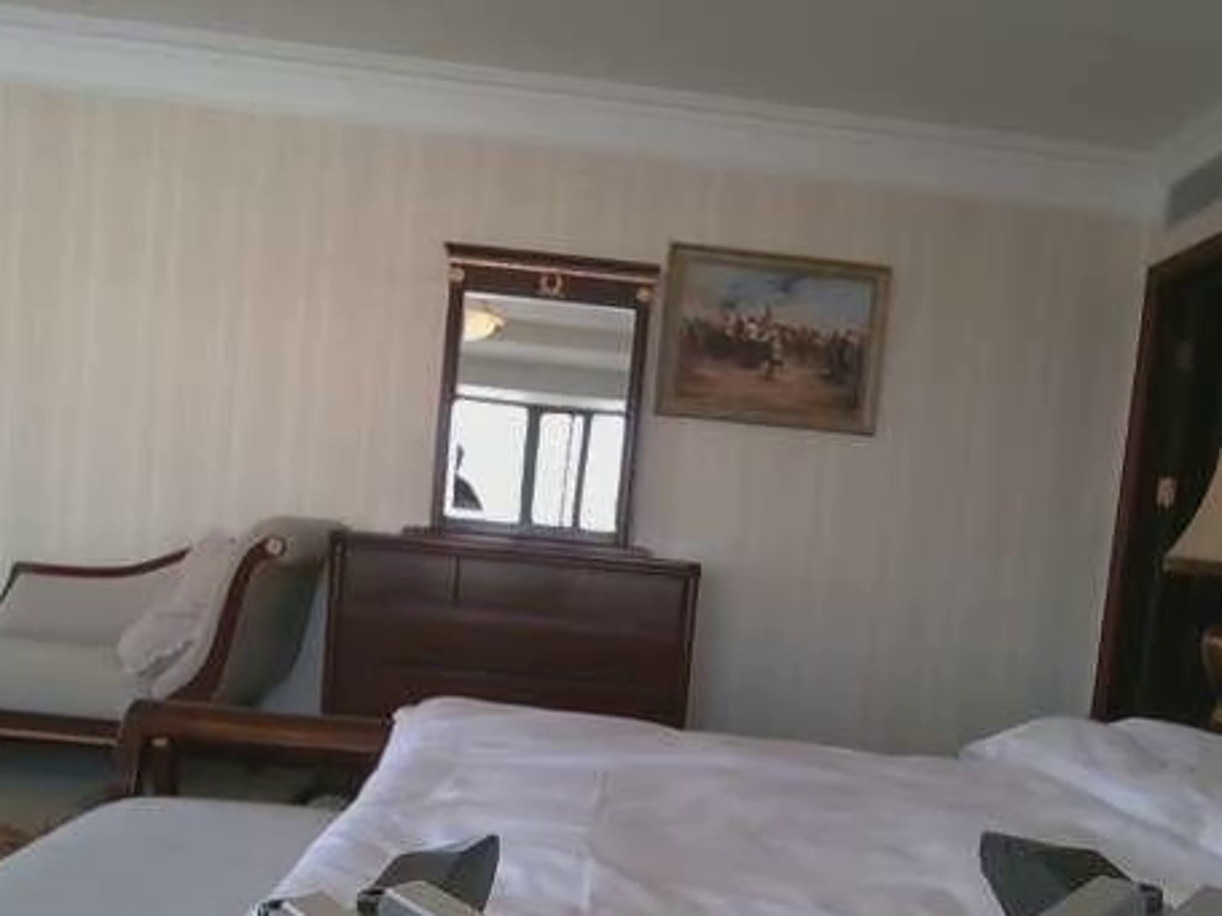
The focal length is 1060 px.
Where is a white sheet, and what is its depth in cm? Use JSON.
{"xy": [645, 834], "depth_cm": 120.6}
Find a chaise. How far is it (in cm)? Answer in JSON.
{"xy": [200, 624], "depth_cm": 313.8}
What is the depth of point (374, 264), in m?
3.70
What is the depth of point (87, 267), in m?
3.63
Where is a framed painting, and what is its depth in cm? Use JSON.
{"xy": [772, 337], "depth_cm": 380.5}
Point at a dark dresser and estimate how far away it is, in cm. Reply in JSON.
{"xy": [568, 627], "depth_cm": 336.3}
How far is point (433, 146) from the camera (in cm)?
368.2
